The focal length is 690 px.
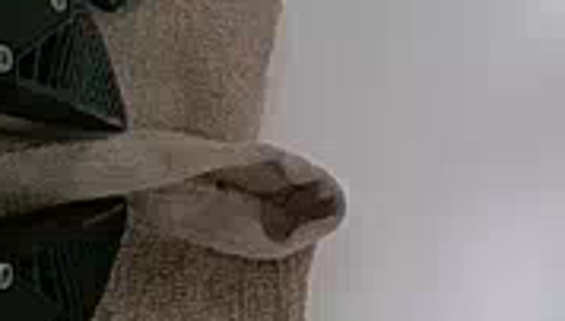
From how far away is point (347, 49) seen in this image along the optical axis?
0.374 meters

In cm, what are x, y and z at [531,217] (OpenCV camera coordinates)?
(14.6, 3.4, 39.0)

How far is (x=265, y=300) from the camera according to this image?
28.1 centimetres

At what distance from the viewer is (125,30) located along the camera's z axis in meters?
0.301

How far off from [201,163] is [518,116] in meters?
0.245

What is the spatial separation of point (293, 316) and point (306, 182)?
5.8 centimetres

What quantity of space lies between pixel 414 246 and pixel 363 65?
0.102 metres

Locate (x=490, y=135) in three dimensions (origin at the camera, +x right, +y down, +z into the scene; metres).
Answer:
(0.124, -0.015, 0.400)

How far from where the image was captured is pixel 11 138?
9.26 inches

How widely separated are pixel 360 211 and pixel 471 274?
0.237 feet

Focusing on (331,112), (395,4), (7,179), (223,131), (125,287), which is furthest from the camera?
(395,4)

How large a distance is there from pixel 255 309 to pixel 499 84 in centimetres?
23.1

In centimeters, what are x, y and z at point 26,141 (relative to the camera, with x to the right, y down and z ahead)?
(-8.3, -0.6, 23.6)

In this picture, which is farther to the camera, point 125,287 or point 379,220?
point 379,220

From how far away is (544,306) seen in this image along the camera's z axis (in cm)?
36.9

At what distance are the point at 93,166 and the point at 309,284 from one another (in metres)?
0.120

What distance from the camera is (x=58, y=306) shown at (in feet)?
0.567

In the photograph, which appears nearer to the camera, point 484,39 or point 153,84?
point 153,84

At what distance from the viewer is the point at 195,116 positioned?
0.980 ft

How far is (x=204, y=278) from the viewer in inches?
10.81

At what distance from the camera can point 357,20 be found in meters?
0.384

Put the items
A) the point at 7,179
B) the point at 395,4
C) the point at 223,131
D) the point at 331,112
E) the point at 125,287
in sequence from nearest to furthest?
1. the point at 7,179
2. the point at 125,287
3. the point at 223,131
4. the point at 331,112
5. the point at 395,4

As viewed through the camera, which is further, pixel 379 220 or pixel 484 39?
pixel 484 39
